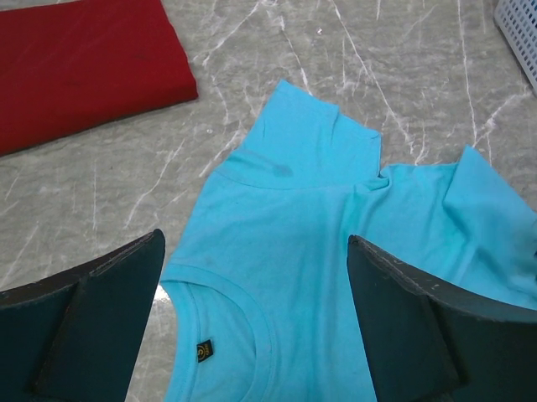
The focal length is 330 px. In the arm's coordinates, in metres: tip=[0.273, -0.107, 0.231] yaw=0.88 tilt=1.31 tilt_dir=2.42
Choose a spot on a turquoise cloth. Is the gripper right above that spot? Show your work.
Turquoise cloth: pixel (256, 280)
Going straight down, the gripper lands at: (236, 304)
Offset right in the image: about 0.021 m
Offset up in the image: about 0.026 m
Image right, in the arm's axes = (cos(yaw), sin(yaw)) = (cos(0.88), sin(0.88)) = (0.637, 0.771)
Image up, in the arm's axes = (-sin(yaw), cos(yaw)) = (-0.771, 0.637)
Move = offset right * image right + offset up * image up = 0.021 * (0.637, 0.771) + 0.026 * (-0.771, 0.637) = (-0.007, 0.033) m
Goal = tip + move = (0.273, -0.107) + (-0.007, 0.033) = (0.266, -0.074) m
Length of the move = sqrt((-0.007)^2 + 0.033^2) = 0.034 m
Lined up (within 0.02 m)? 0.034 >= 0.02, so no
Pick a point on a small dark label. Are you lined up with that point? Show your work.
Small dark label: pixel (205, 352)
Going straight down, the gripper lands at: (236, 304)
Offset right in the image: about -0.027 m
Offset up in the image: about -0.047 m
Image right, in the arm's axes = (cos(yaw), sin(yaw)) = (cos(0.88), sin(0.88)) = (0.637, 0.771)
Image up, in the arm's axes = (-sin(yaw), cos(yaw)) = (-0.771, 0.637)
Move = offset right * image right + offset up * image up = -0.027 * (0.637, 0.771) + (-0.047) * (-0.771, 0.637) = (0.019, -0.051) m
Goal = tip + move = (0.273, -0.107) + (0.019, -0.051) = (0.292, -0.158) m
Length of the move = sqrt(0.019^2 + (-0.051)^2) = 0.054 m
Lined up (within 0.02 m)? 0.054 >= 0.02, so no
